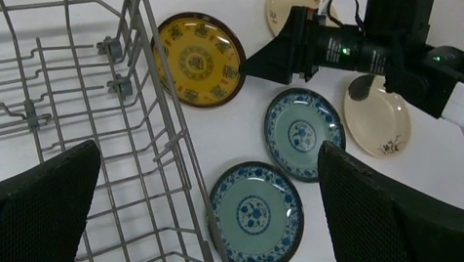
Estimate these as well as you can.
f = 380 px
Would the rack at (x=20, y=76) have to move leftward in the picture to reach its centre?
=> no
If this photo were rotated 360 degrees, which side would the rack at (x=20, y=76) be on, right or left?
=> left
